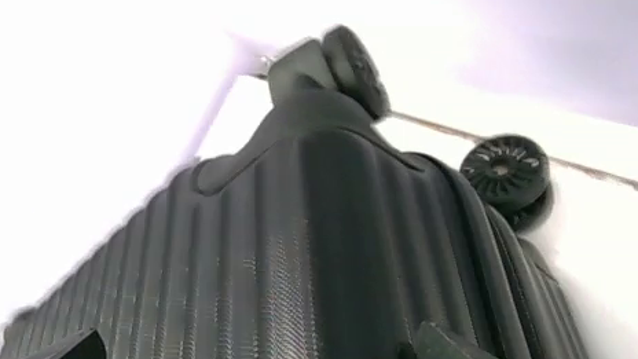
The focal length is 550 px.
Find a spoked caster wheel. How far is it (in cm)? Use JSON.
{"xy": [506, 167], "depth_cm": 35.9}
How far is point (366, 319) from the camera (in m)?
0.149
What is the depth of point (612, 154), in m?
0.338
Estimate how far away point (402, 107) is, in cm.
49.2
